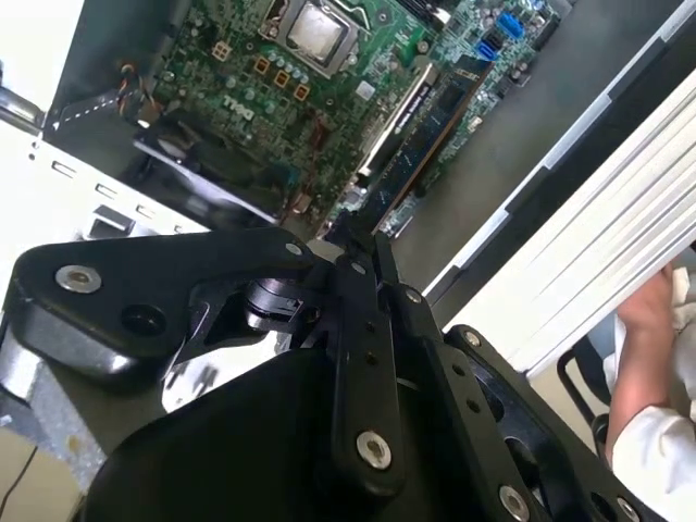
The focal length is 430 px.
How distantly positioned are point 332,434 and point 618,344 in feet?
2.52

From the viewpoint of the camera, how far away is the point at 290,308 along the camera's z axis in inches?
4.22

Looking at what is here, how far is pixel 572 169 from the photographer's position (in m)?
0.24

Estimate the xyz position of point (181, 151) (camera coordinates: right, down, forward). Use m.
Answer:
(-0.099, -0.065, 0.257)

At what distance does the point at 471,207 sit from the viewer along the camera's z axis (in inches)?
12.94

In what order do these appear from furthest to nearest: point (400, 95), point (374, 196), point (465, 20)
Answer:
1. point (465, 20)
2. point (400, 95)
3. point (374, 196)

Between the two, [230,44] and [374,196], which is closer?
[374,196]

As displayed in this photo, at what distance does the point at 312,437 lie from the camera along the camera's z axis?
0.230 feet

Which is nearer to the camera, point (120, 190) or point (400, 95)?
point (120, 190)

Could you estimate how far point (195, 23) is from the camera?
32.5cm

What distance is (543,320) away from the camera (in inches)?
11.37

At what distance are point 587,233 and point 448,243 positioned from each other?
3.98 inches

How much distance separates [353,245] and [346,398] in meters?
0.07

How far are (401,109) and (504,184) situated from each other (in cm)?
8.9

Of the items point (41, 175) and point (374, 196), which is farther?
point (41, 175)

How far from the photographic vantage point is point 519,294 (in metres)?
0.28

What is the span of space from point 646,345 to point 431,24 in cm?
58.2

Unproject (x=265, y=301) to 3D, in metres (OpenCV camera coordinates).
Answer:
(-0.019, 0.010, 0.104)

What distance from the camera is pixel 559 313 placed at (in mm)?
287

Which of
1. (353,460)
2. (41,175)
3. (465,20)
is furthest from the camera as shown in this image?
(465,20)

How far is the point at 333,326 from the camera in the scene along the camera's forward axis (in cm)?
9.4

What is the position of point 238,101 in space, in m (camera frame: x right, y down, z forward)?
(-0.090, -0.132, 0.357)

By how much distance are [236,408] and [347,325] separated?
0.03 metres
